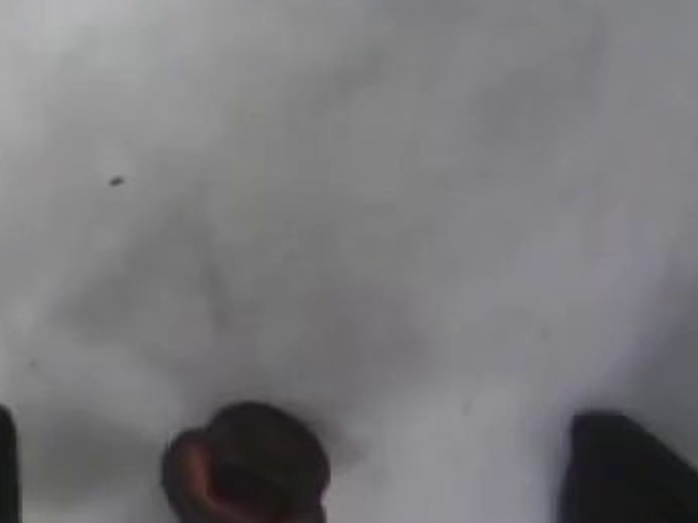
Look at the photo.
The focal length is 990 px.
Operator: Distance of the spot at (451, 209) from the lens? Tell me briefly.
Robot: Roughly 11.4 centimetres.
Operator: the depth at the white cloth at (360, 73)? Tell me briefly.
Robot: 11.1 centimetres from the camera.
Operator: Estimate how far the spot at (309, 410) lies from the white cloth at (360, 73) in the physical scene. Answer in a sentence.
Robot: It's about 4.1 centimetres.
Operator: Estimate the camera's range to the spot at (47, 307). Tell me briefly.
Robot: Approximately 12.0 centimetres.
